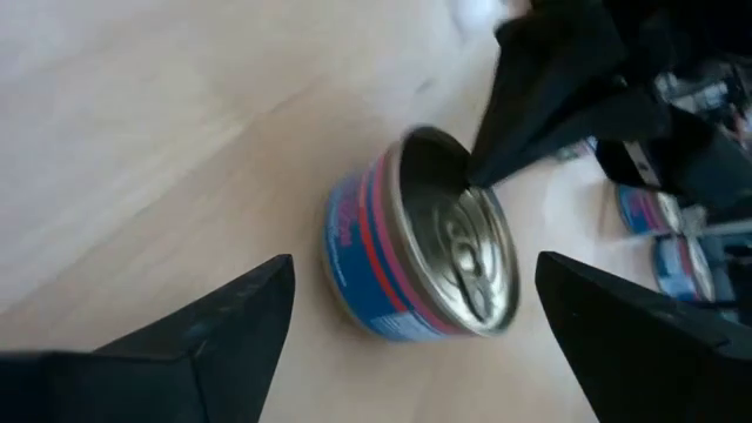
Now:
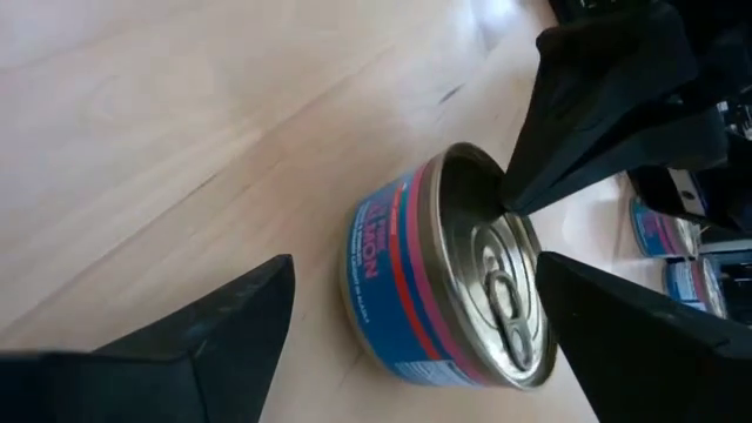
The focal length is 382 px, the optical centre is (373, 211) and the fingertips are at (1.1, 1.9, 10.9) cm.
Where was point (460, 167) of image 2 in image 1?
[425, 148]
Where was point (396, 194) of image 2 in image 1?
[367, 174]
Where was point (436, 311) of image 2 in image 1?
[402, 275]
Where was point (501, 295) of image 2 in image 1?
[463, 258]
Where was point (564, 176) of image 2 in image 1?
[521, 152]
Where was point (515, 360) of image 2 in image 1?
[477, 313]
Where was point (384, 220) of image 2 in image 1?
[355, 199]
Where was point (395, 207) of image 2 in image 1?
[363, 188]
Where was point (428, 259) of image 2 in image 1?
[392, 232]
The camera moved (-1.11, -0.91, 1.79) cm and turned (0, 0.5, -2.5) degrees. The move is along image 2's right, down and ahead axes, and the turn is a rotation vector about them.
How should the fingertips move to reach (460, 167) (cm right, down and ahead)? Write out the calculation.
In image 1: (425, 148)
Lens distortion: small
Without the rotation = (425, 148) rotated by (0, -0.5, 2.5) degrees = (424, 150)
Disparity in x = 424 − 460 = -36 px
Pixels from centre = 424 − 373 = 51 px
Depth = (focal length × move right − pixels from centre × move ahead) / disparity = (382 × (-1.11) − 51 × 1.79) / (-36) = (-424.02 − 91.29) / (-36) = -515.31 / (-36) = 14.3 cm
Right of the camera = (x − centre x) × depth / focal length = (460 − 373) × 14.3 / 382 = 3.3 cm
Down from the camera = (y − centre y) × depth / focal length = (167 − 211) × 14.3 / 382 = -1.6 cm
Offset = (right, down, depth) − fingertips = (3.3, -1.6, 14.3) − (1.1, 1.9, 10.9) = (2.2, -3.5, 3.4) cm
Would the fingertips close on that exact spot? no
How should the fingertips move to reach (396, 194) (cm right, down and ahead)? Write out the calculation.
In image 1: (367, 174)
Lens distortion: small
Without the rotation = (367, 174) rotated by (0, -0.5, 2.5) degrees = (365, 174)
Disparity in x = 365 − 396 = -31 px
Pixels from centre = 365 − 373 = -8 px
Depth = (focal length × move right − pixels from centre × move ahead) / disparity = (382 × (-1.11) − (-8) × 1.79) / (-31) = (-424.02 − (-14.32)) / (-31) = -409.7 / (-31) = 13.2 cm
Right of the camera = (x − centre x) × depth / focal length = (396 − 373) × 13.2 / 382 = 0.8 cm
Down from the camera = (y − centre y) × depth / focal length = (194 − 211) × 13.2 / 382 = -0.6 cm
Offset = (right, down, depth) − fingertips = (0.8, -0.6, 13.2) − (1.1, 1.9, 10.9) = (-0.3, -2.5, 2.3) cm
Would the fingertips close on that exact spot? no
